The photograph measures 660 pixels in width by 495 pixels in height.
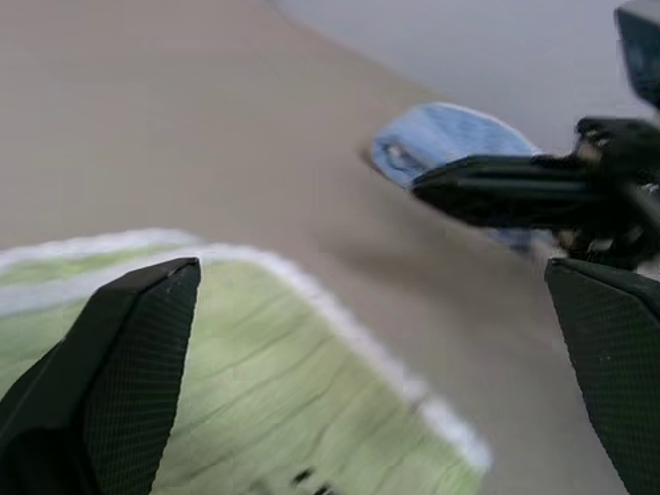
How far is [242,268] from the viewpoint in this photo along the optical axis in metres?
0.26

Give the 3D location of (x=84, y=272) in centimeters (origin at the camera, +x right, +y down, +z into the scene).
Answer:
(-10.2, 1.0, 21.5)

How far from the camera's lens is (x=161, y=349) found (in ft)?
0.27

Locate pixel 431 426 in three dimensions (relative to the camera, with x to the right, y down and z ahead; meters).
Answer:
(0.044, 0.078, 0.230)

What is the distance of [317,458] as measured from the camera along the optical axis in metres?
0.19

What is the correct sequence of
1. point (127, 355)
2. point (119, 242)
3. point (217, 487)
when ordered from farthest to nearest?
point (119, 242) > point (217, 487) > point (127, 355)

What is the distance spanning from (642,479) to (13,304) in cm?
19.9

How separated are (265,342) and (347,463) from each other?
61mm

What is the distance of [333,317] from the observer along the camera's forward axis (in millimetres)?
256

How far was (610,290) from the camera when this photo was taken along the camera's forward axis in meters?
0.08

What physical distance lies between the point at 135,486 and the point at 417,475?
159 millimetres

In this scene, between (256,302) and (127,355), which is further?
(256,302)

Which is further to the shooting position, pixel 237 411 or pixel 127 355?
pixel 237 411

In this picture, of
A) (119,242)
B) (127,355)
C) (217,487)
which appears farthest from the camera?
(119,242)

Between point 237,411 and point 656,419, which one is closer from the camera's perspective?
point 656,419

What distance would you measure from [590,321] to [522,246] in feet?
1.05

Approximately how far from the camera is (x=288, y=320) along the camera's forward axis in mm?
242

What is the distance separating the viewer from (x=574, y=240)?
23.7 cm

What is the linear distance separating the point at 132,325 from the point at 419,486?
0.17m

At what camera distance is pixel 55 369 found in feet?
0.21

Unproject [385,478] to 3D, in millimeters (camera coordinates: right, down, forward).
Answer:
(21, 87, 199)

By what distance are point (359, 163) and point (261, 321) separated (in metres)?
0.22

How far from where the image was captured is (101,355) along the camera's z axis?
0.213 ft
